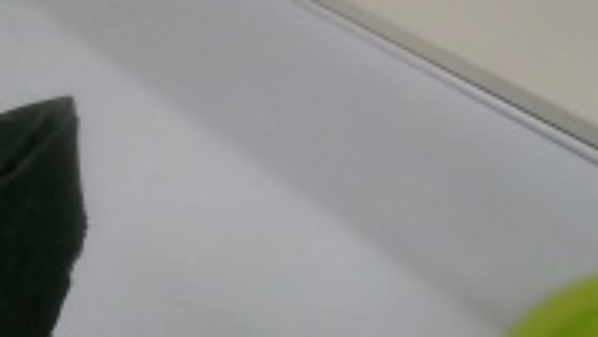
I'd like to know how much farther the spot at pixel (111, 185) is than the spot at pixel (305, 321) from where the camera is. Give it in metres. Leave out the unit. 0.036
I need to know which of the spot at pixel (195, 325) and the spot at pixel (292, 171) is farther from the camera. spot at pixel (292, 171)
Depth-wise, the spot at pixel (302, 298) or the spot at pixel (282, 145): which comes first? spot at pixel (302, 298)
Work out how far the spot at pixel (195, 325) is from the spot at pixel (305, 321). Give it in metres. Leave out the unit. 0.033
